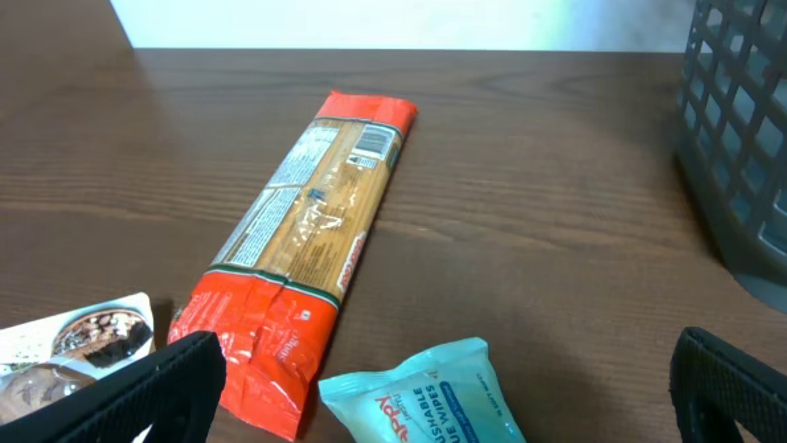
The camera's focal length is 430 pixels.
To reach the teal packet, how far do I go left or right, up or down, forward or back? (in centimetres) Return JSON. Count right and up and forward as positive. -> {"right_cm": 0.4, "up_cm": -8.1, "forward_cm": 5.5}
